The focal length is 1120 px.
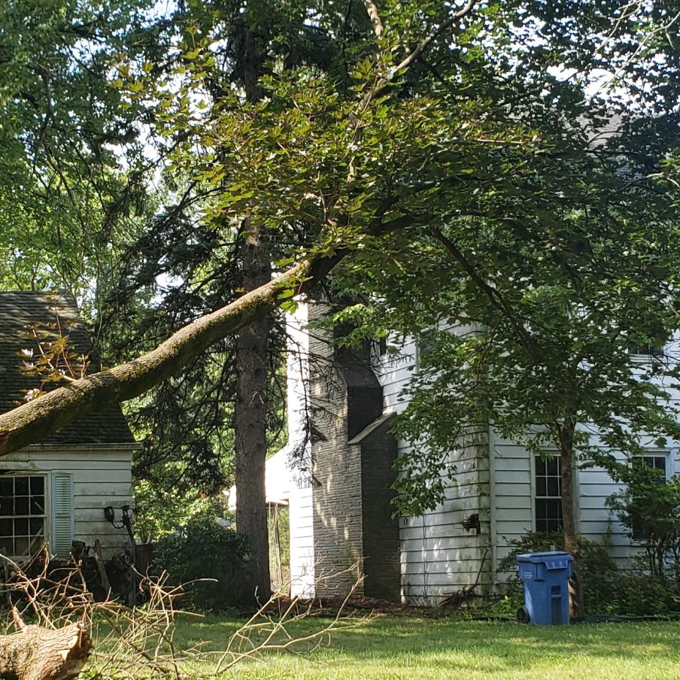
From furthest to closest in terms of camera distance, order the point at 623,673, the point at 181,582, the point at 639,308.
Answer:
the point at 181,582, the point at 639,308, the point at 623,673

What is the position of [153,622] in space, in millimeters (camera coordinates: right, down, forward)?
(-1719, 2595, 10039)

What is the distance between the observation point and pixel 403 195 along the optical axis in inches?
515

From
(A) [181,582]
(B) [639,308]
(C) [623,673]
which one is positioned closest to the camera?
(C) [623,673]

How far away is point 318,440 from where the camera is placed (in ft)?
63.2

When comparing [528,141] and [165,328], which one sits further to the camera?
[165,328]

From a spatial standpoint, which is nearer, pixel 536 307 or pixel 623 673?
pixel 623 673

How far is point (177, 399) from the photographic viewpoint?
67.1 ft

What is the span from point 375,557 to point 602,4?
12.5 metres

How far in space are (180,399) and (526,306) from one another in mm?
7547

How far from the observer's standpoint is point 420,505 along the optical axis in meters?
19.0

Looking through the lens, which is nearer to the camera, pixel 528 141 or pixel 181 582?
pixel 528 141

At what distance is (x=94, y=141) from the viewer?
1628cm

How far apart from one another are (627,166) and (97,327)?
9.06 metres

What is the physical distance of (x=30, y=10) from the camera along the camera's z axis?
14.0 meters

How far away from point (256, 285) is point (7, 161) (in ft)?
19.6

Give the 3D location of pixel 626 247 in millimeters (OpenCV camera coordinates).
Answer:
(3769, -1189, 15161)

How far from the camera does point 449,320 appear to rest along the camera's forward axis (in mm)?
16668

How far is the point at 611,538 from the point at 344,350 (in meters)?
6.58

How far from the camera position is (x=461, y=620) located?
1772cm

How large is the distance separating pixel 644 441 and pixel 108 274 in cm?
1067

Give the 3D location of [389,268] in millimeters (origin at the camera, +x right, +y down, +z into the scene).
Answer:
(591, -844, 13811)

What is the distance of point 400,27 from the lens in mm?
13538
